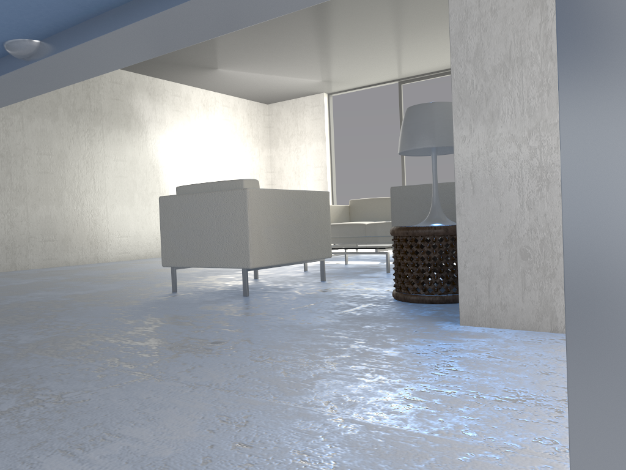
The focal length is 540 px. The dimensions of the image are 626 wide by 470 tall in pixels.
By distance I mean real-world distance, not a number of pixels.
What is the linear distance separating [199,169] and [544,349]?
7157 mm

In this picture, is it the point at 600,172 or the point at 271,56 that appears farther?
the point at 271,56

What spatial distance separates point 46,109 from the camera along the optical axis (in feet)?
20.6

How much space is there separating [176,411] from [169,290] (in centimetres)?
237

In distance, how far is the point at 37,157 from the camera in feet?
20.3

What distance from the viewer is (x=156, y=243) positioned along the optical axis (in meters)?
7.50

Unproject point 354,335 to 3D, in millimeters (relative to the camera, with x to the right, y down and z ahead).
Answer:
(141, 342, 1846)

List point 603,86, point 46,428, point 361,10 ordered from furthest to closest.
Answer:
1. point 361,10
2. point 46,428
3. point 603,86

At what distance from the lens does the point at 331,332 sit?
1913 millimetres

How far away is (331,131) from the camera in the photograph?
892cm

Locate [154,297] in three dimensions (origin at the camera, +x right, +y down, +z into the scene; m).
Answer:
(-0.92, 0.36, 3.13)

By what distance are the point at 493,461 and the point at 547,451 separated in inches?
3.9

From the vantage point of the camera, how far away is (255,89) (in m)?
8.39

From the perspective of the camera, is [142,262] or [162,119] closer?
[142,262]

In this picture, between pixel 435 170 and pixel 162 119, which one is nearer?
pixel 435 170

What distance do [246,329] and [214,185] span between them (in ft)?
4.39

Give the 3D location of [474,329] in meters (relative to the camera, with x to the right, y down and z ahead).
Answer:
(0.55, 0.33, 1.87)

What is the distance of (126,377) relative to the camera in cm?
144

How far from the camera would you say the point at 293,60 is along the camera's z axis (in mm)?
7026

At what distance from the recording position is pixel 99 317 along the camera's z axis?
2.47 m

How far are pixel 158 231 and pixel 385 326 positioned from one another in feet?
19.9

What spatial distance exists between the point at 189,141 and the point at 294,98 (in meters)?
2.08

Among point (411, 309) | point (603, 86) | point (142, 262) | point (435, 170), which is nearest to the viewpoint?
point (603, 86)
